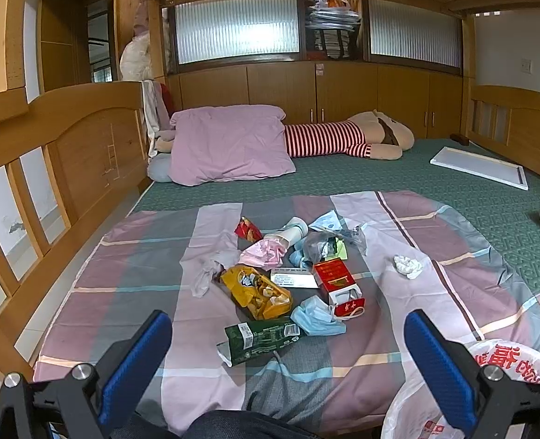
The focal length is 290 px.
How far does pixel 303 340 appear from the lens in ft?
1.356

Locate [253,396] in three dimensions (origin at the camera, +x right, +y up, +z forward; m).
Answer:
(-0.026, -0.235, 0.330)

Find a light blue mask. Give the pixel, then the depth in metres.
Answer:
[317, 322], 0.407 metres

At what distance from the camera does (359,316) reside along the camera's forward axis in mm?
442

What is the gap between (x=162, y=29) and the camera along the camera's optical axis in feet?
4.175

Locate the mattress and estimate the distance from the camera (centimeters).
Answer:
(461, 194), 85.0 centimeters

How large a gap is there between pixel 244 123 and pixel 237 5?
0.851 meters

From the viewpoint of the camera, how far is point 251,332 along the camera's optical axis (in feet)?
1.180

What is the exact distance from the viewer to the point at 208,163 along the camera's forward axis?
3.503 ft

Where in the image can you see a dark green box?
(259, 338)

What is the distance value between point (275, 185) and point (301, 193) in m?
0.125

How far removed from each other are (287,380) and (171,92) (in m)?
1.584

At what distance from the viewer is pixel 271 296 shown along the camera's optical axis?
460 millimetres

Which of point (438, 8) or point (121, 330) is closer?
point (121, 330)

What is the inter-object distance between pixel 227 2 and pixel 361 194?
1.384 meters

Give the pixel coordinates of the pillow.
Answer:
(229, 148)

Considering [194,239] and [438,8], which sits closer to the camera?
[194,239]

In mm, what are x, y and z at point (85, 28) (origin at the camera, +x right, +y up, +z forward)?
(-1970, 2024, 2017)

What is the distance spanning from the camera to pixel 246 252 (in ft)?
1.696

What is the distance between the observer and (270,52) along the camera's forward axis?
1474 millimetres

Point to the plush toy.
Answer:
[345, 141]

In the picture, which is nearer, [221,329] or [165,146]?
[221,329]

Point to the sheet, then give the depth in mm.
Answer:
[215,320], 466 mm
